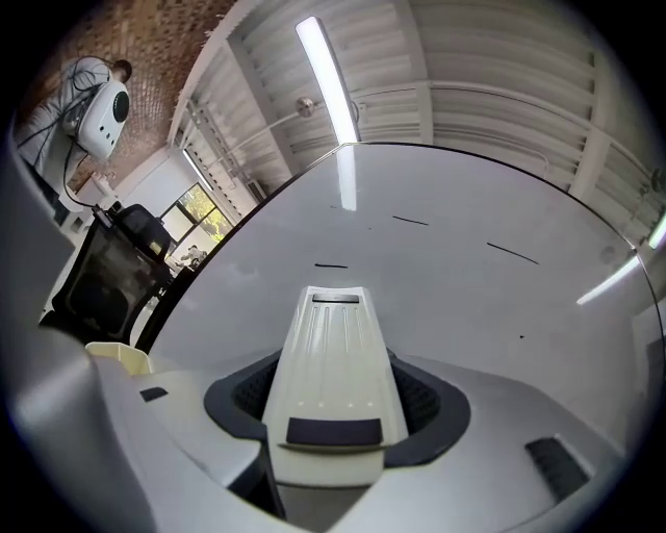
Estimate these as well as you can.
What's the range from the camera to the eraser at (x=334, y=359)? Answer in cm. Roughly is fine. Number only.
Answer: 7
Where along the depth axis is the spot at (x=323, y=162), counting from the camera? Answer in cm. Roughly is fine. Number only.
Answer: 37
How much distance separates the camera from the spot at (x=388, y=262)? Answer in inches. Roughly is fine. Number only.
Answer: 6
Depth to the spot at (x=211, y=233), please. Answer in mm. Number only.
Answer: 3563
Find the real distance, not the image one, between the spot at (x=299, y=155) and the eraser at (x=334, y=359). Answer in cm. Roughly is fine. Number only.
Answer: 242
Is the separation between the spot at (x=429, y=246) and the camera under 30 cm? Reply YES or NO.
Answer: YES
